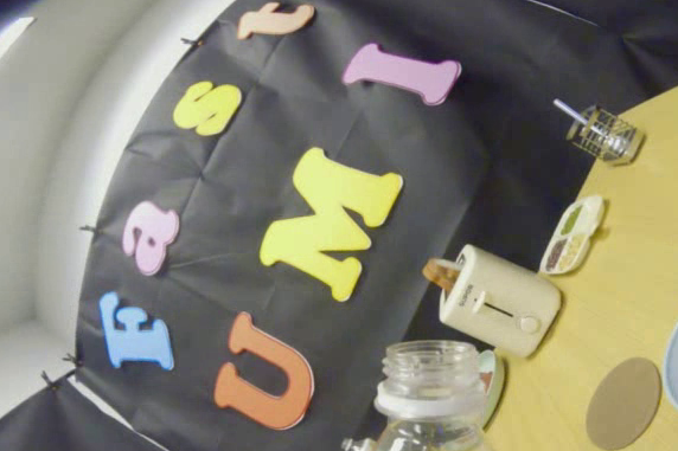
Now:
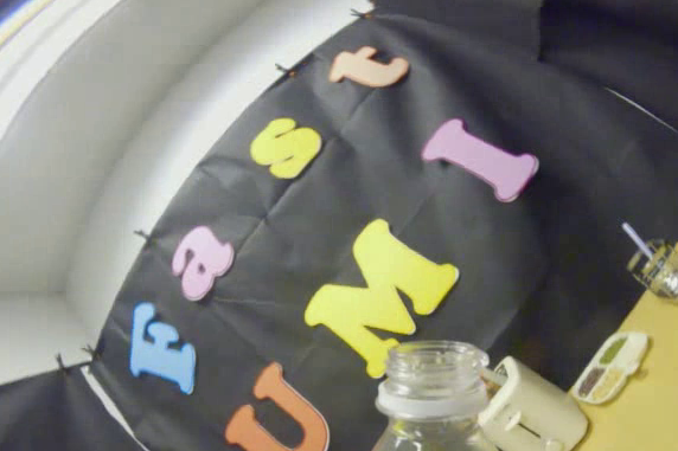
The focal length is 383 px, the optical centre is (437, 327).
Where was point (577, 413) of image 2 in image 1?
[548, 287]
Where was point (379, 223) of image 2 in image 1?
[314, 151]
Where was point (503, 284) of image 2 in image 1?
[449, 180]
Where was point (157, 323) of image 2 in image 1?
[123, 309]
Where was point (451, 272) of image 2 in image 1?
[394, 180]
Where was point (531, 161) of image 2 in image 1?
[453, 66]
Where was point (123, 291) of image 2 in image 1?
[85, 289]
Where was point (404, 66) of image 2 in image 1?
[310, 10]
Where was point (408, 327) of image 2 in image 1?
[363, 242]
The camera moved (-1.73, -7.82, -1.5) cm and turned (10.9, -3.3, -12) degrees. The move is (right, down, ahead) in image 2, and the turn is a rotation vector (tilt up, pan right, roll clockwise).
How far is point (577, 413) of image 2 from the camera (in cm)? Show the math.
Match in image 1: (548, 287)
Lens distortion: too large to triangulate
Depth ≈ 55.4 cm
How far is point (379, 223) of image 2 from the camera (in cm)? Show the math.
Match in image 1: (314, 151)
Lens distortion: too large to triangulate
Depth ≈ 89.1 cm
